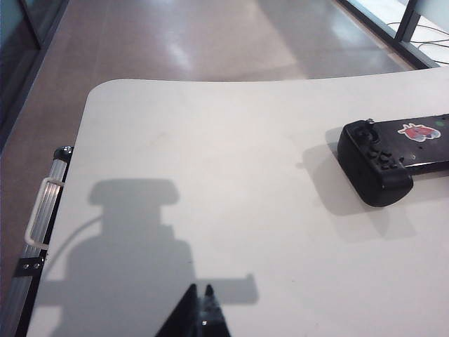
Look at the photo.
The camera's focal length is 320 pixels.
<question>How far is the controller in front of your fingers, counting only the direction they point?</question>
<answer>Something like 25 cm.</answer>
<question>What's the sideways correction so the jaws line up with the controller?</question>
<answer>17 cm to the right.</answer>
